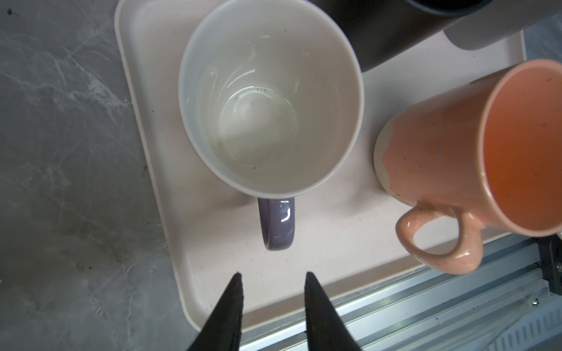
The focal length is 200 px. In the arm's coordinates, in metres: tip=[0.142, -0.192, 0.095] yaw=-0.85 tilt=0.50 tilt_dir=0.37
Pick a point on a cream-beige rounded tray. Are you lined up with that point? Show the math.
Cream-beige rounded tray: pixel (213, 243)
Going straight down, the gripper lands at: (255, 233)
Gap right in the picture ≈ -0.036 m
Gap up in the picture ≈ -0.006 m
Picture right, in the arm's axes = (cos(yaw), sin(yaw)) = (cos(-0.85), sin(-0.85)) = (0.660, -0.751)
Picture up, in the arm's axes = (-sin(yaw), cos(yaw)) = (0.751, 0.660)
Move = gap right × picture right + gap up × picture up = -0.036 × (0.660, -0.751) + (-0.006) × (0.751, 0.660) = (-0.028, 0.023) m
Target = tip + move = (0.142, -0.192) + (-0.028, 0.023) = (0.114, -0.169) m
Length of the move = √((-0.028)² + 0.023²) = 0.036 m
Lined up (within 0.02 m)? 0.036 ≥ 0.02, so no
